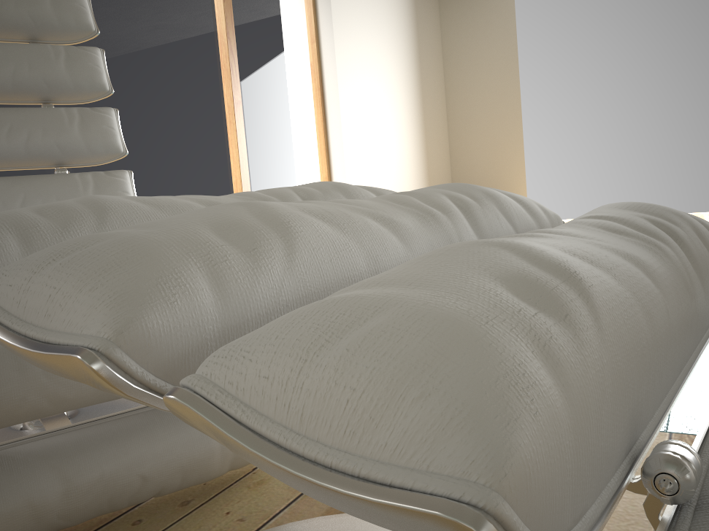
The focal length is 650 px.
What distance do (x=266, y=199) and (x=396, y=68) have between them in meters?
5.05

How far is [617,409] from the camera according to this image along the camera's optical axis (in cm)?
25

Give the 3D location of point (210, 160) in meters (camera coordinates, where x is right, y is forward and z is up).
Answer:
(-0.80, 3.59, 0.58)

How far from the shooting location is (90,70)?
148 centimetres

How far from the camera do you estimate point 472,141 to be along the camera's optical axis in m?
6.27

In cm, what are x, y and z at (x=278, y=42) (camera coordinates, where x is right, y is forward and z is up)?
(-49, 417, 145)

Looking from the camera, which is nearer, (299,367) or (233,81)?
(299,367)

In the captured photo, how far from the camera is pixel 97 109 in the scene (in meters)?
1.46

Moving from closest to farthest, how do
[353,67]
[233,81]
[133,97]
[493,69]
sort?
[133,97], [233,81], [353,67], [493,69]

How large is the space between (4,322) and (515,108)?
242 inches

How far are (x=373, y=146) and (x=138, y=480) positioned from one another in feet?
14.1

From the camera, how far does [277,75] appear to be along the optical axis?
4.16 metres

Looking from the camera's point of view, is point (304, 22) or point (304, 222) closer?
point (304, 222)

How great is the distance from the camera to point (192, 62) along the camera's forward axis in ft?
11.4

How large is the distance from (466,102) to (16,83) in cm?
531

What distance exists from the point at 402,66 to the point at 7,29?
4.37 m

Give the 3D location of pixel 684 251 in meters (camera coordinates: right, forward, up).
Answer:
(0.22, 0.44, 0.01)

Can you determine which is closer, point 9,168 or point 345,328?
point 345,328

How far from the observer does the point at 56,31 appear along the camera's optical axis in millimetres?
1502

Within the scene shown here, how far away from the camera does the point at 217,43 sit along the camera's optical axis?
12.0 feet

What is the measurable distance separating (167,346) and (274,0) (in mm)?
4266

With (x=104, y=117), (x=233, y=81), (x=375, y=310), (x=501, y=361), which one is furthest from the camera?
(x=233, y=81)

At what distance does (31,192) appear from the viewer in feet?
4.33
